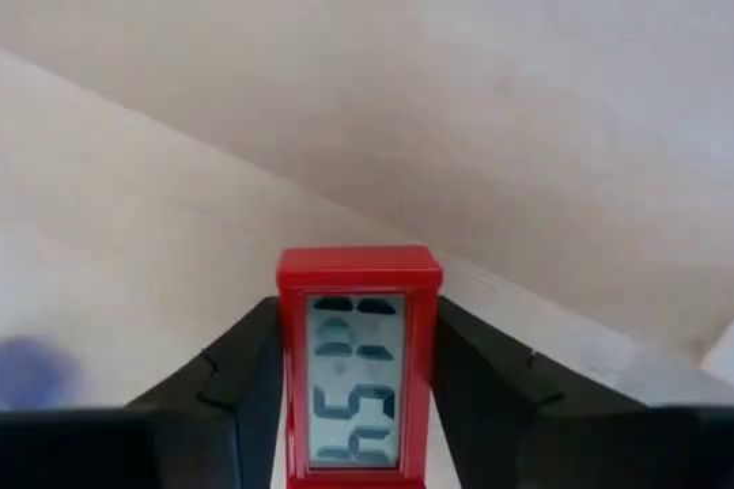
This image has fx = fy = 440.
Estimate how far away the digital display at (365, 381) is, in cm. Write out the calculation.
True size ≈ 2.1 cm
Opposite edges: (307, 381), (401, 381)
Size in pixels = 401 - 307 = 94 px
Distance = focal length × true size / size in pixels = 440 × 2.1 / 94 = 9.8 cm
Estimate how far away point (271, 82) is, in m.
0.12
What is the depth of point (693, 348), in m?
0.12
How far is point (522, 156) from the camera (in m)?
0.11
